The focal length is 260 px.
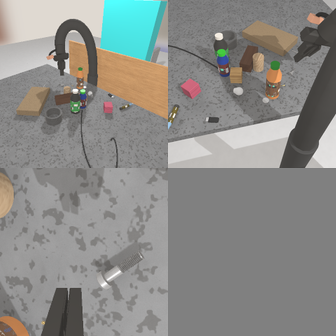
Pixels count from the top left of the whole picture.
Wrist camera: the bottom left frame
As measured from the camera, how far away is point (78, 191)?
223 mm

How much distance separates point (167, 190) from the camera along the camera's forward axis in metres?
0.194

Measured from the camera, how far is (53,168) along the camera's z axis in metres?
0.231

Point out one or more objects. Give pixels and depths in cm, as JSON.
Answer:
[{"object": "bolt", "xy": [117, 270], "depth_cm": 20.1}]

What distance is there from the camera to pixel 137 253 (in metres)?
0.195

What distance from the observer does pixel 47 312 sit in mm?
243
